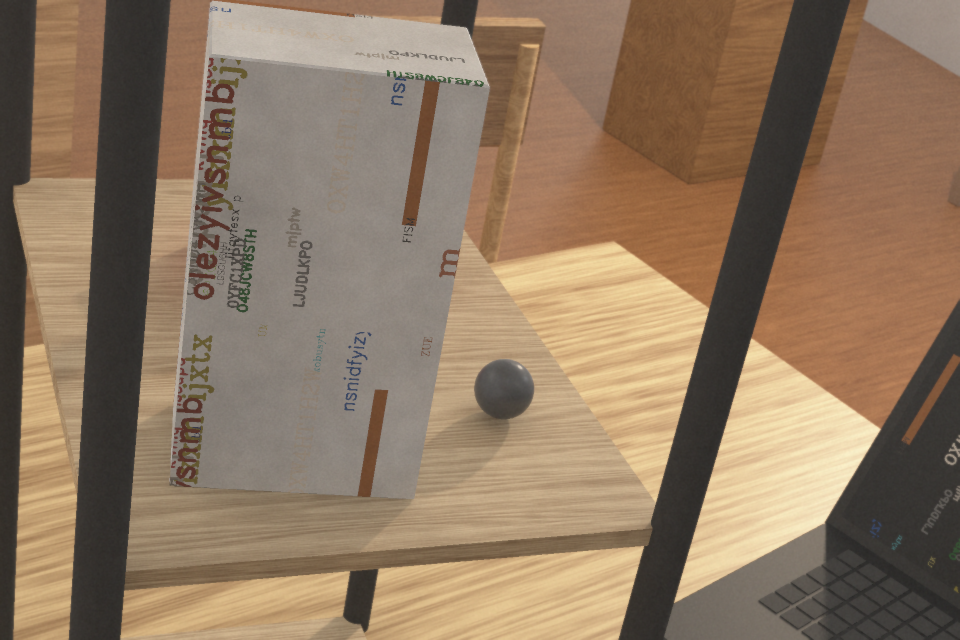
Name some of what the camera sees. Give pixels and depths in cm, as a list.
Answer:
- box (321,248): 55.2 cm

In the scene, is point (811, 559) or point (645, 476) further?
point (645, 476)

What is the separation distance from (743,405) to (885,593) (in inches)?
10.47

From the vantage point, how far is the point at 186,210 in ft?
2.609

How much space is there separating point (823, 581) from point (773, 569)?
1.43 inches

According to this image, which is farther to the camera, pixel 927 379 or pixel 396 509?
pixel 927 379

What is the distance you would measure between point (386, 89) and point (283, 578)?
59.6 centimetres

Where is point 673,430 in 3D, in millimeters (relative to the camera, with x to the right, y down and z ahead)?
(160, 91, 1308)

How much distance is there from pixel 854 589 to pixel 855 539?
0.063 m

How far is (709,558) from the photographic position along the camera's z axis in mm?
1160

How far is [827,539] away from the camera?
118.5 centimetres

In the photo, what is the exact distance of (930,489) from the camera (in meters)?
1.166

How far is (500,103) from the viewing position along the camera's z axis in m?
2.122

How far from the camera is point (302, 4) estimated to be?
460.5 cm

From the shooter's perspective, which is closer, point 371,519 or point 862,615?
point 371,519

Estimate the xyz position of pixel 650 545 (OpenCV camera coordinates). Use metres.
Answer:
(0.067, 0.089, 0.626)

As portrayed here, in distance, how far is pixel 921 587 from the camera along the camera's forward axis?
115.2 centimetres

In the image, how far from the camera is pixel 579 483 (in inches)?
25.30
